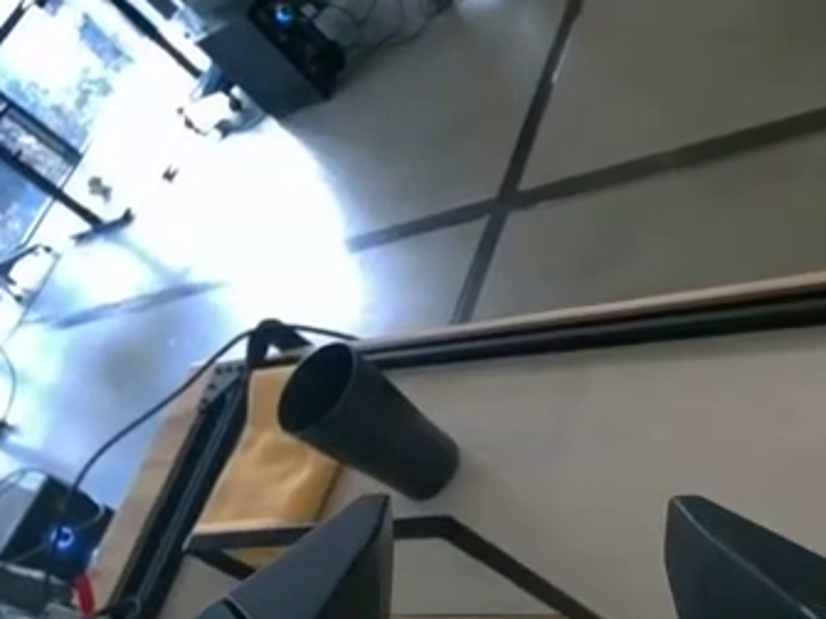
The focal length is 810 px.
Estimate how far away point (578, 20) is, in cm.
278.9
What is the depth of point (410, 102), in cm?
324.0
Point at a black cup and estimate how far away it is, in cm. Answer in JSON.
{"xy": [348, 415], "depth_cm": 55.0}
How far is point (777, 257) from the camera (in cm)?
172.0
